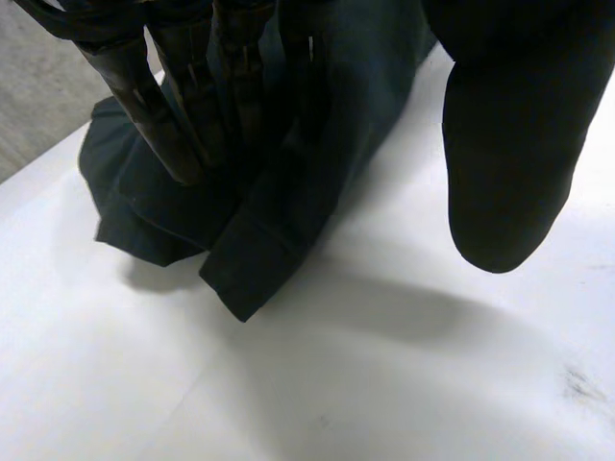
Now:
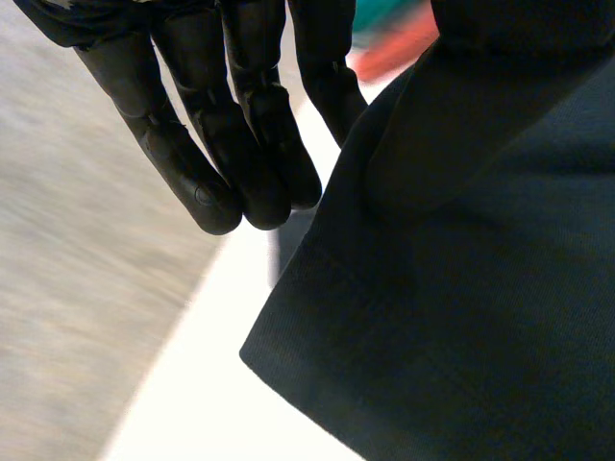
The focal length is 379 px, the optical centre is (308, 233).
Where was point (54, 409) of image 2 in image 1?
out of view
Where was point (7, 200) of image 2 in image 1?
out of view
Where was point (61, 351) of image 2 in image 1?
out of view
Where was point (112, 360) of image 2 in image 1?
out of view
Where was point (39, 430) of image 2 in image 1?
out of view
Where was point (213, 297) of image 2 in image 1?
[53, 160]
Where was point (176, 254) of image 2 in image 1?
[21, 96]
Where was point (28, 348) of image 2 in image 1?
out of view
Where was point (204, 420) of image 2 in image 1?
out of view
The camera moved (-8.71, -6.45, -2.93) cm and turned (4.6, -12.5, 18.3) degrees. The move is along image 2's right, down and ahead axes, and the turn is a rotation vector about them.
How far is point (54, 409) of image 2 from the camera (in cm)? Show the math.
Match in image 1: out of view, so can't triangulate
Estimated depth ≈ 51.2 cm
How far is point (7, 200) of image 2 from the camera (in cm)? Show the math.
Match in image 1: out of view, so can't triangulate
Estimated depth ≈ 50.2 cm
